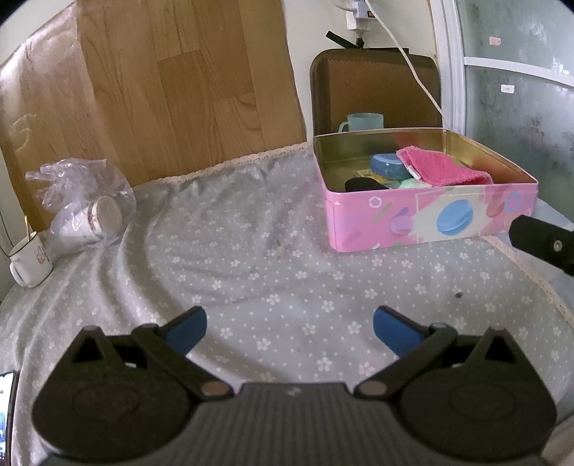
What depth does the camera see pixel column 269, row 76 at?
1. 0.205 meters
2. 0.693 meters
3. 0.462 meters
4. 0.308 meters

3.

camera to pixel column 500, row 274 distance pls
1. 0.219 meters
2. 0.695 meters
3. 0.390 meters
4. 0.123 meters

1.

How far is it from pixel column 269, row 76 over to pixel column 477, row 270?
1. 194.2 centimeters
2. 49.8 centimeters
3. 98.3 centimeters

2.

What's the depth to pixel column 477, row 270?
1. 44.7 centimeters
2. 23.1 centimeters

2.

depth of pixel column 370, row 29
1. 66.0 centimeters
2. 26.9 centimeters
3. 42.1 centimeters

3.

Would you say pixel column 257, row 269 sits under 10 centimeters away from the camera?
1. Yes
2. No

2.

